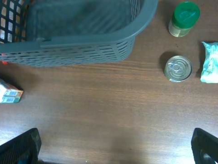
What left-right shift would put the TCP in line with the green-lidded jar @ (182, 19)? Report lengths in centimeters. 17.3 centimeters right.
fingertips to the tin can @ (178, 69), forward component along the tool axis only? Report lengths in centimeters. About 33.6 centimeters.
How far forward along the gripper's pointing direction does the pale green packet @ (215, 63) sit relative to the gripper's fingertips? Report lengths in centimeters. About 33.3 centimeters.
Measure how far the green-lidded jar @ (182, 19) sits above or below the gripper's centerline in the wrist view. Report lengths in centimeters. 5.9 centimeters up.
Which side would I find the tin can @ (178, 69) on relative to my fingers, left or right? Right.
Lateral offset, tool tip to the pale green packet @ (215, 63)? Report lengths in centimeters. 28.1 centimeters right.
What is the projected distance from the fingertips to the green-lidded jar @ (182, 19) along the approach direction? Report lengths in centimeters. About 35.6 centimeters.
